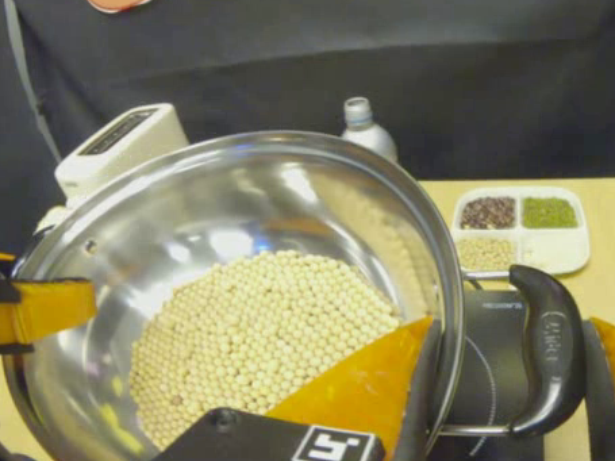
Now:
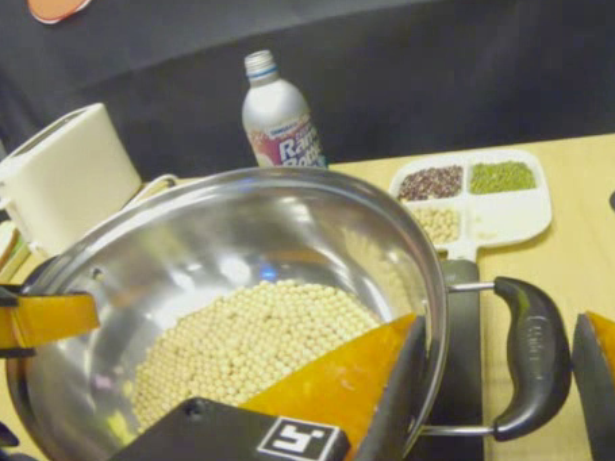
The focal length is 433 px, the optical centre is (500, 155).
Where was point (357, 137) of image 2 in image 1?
[418, 156]
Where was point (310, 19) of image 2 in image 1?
[380, 44]
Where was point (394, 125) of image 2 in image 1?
[448, 146]
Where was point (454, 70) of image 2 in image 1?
[509, 104]
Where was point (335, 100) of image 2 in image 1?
[400, 121]
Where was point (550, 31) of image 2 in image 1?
[599, 78]
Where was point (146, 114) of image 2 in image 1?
[210, 112]
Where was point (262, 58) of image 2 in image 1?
[362, 107]
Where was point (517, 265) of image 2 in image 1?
hidden
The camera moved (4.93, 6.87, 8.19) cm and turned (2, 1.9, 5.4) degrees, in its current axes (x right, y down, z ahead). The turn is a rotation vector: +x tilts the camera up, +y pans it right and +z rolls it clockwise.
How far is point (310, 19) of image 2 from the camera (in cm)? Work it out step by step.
Match in image 1: (380, 44)
Lens distortion: too large to triangulate
Estimated depth ≈ 54.8 cm
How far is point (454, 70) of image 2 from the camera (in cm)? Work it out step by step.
Match in image 1: (509, 104)
Lens distortion: too large to triangulate
Estimated depth ≈ 59.8 cm
